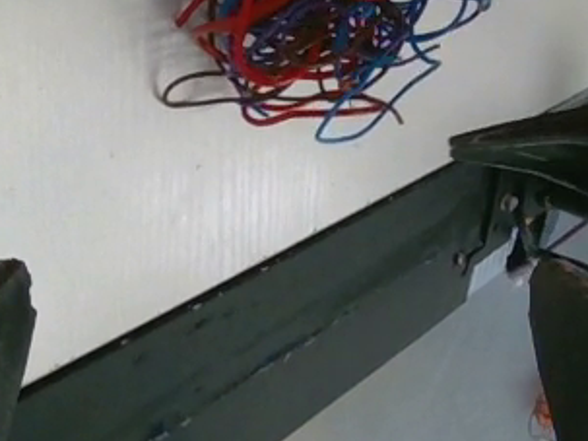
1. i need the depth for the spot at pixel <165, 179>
around 12.9 in
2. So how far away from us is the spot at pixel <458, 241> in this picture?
around 22.5 in
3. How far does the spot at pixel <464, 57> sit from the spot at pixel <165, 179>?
around 8.7 in
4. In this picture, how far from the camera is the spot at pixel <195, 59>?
around 12.4 in
